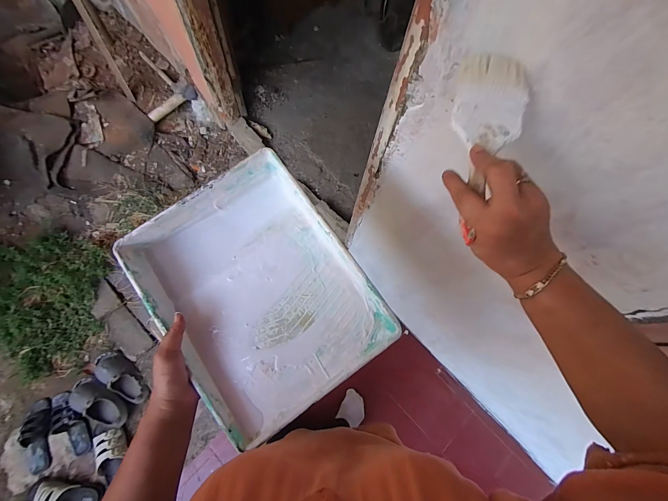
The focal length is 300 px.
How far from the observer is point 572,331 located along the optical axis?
28.8 cm

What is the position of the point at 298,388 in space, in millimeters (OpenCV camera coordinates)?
(-52, 203, 439)

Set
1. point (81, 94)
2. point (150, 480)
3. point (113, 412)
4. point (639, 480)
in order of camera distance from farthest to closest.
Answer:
point (81, 94)
point (113, 412)
point (150, 480)
point (639, 480)

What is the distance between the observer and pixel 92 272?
1122 mm

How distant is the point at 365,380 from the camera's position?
3.857 feet

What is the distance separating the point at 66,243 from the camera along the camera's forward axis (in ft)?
3.781

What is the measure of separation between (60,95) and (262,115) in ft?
2.692

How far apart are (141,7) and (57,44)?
0.505 meters

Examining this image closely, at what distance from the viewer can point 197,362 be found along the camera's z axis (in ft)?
1.411

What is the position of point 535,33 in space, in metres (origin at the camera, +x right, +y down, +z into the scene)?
(0.205, -0.221, 0.305)

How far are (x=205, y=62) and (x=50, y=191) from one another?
78.0cm

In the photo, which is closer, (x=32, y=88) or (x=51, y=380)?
(x=51, y=380)

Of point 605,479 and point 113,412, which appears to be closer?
point 605,479

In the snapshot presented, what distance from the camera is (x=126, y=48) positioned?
133.8 cm

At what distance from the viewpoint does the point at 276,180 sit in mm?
525

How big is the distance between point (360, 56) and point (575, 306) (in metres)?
1.697

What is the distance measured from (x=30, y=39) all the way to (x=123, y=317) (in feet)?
3.991

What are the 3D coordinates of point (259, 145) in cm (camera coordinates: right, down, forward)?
(-32.6, -46.2, 131.3)

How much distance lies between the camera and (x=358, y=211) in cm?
92.2

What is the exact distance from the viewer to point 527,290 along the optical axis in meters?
0.310

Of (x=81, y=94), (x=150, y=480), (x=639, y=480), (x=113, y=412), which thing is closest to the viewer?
(x=639, y=480)

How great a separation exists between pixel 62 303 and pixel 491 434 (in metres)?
1.679
